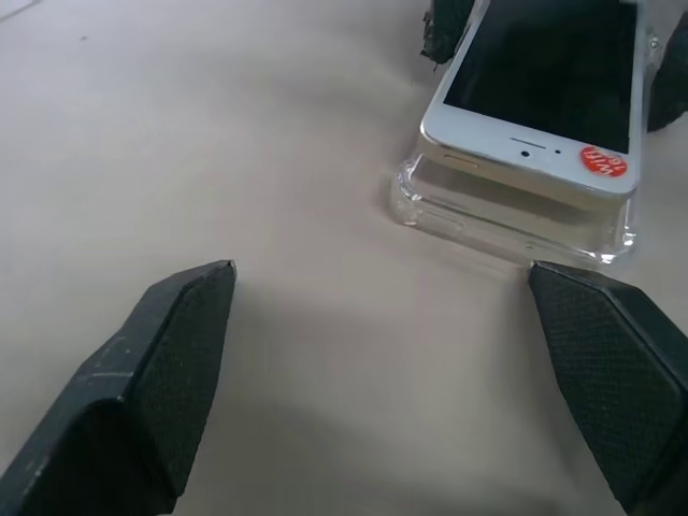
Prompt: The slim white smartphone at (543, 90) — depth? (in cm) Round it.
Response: About 12 cm.

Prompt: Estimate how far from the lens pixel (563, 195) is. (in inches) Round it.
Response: About 4 in.

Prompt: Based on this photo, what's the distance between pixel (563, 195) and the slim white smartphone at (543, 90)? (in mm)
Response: About 34 mm.

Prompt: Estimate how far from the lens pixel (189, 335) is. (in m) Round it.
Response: About 0.07 m.

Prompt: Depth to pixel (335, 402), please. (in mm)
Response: About 87 mm.

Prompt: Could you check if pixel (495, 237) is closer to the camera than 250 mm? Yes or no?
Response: Yes.

